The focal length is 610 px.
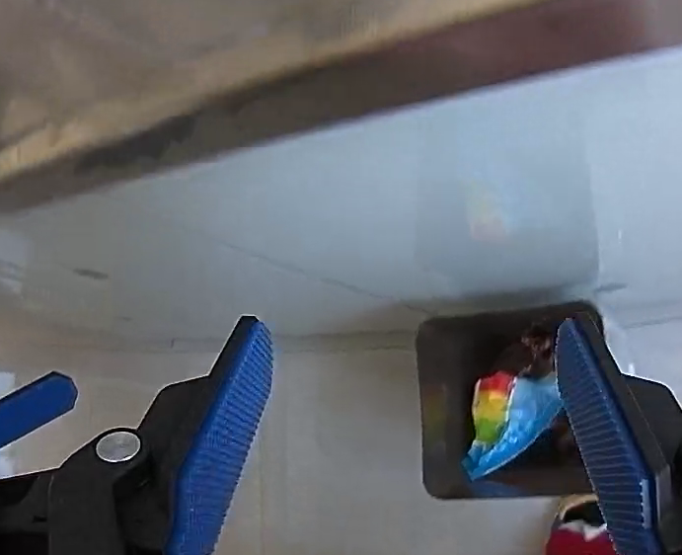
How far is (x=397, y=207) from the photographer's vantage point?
0.347 m

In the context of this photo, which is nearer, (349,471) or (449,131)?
(449,131)

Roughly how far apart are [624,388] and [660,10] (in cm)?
10.1

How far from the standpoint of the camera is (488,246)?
43.4cm

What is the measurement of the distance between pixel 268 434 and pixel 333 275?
0.674 m

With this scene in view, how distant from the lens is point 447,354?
2.260 ft

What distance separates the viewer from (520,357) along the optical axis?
0.700 m

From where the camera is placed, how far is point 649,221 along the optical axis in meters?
0.372

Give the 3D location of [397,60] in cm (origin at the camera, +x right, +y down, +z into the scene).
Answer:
(1.5, -6.0, 16.2)

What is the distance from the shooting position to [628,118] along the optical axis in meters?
0.224

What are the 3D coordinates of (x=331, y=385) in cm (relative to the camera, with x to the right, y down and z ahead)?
(-2.0, 19.3, 107.4)

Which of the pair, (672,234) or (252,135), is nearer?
(252,135)

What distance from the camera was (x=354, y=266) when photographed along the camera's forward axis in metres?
0.506

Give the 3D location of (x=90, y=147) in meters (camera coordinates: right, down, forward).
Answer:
(-0.103, -0.049, 0.229)

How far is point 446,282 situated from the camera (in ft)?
1.901

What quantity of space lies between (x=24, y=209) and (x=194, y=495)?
0.290 meters

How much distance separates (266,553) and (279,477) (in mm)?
165

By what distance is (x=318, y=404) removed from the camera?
108.3 centimetres

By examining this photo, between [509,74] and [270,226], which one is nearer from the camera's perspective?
[509,74]

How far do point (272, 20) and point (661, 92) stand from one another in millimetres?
149

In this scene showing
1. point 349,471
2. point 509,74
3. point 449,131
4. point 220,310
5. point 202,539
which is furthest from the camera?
point 349,471

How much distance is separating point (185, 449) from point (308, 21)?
0.446 ft

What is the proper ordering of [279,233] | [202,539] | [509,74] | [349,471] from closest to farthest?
[202,539]
[509,74]
[279,233]
[349,471]
